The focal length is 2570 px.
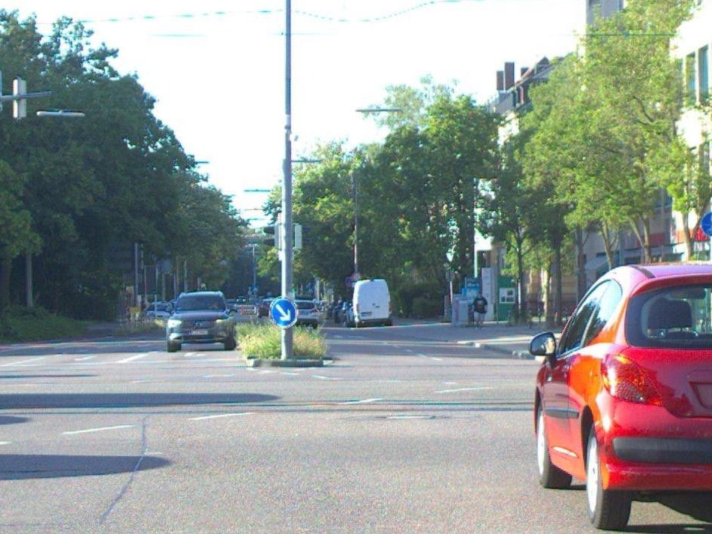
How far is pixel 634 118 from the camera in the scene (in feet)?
252

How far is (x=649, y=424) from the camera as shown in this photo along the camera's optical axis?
1319 cm

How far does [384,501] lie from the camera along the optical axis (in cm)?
1618

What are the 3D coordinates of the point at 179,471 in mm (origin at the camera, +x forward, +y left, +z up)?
(18669, 1281, -1479)

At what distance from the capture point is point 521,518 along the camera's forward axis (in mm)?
15044

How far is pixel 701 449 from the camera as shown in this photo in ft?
42.4

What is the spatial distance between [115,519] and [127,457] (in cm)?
492

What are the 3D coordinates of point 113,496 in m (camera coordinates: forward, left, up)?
(16.82, 1.59, -1.49)

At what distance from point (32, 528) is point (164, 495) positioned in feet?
6.96

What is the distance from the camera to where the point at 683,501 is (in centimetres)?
1303

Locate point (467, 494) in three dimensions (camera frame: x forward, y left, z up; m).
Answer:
(16.55, -0.71, -1.46)

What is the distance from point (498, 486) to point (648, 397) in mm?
3869

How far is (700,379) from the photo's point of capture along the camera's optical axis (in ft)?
43.2

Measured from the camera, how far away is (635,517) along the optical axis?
13.4 meters

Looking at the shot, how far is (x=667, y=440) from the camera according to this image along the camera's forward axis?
1310 cm
